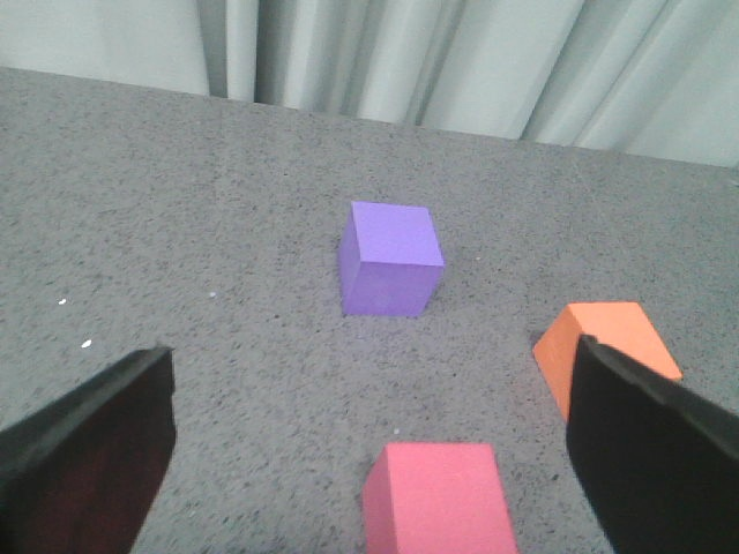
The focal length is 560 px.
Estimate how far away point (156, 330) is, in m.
0.38
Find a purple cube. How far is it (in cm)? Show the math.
Location: (390, 262)
Edges: (389, 314), (393, 204)
Span in the image = √((393 - 389)² + (314 - 204)²) = 110 px
Actual span ≈ 8.2 cm
Distance from the camera = focal length · actual span / span in the image = 560 · 8.2 / 110 = 41.7 cm
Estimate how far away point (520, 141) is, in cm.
65.4
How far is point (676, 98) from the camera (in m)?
0.67
